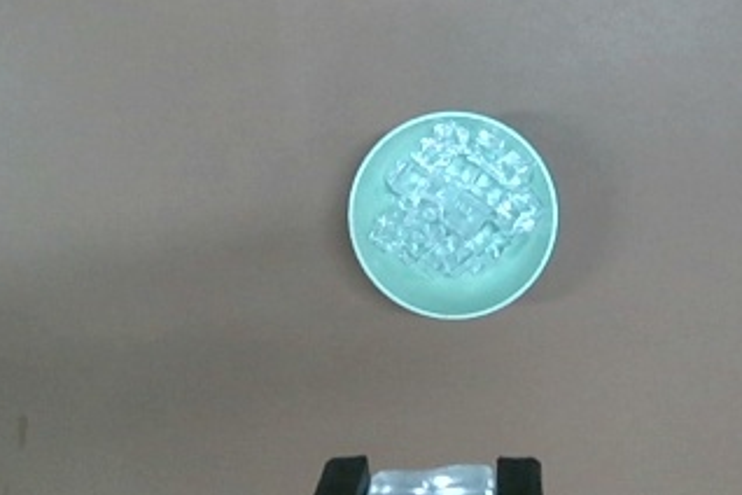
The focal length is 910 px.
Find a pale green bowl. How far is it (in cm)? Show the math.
Location: (467, 297)
Edges: (348, 215), (556, 215)
Apparent size = 556 - 348 = 208 px
Physical size: about 13.4 cm
Distance from the camera = focal length * physical size / apparent size = 910 * 13.4 / 208 = 58.6 cm
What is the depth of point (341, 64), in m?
0.621
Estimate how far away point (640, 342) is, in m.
0.638
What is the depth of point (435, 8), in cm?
61.7
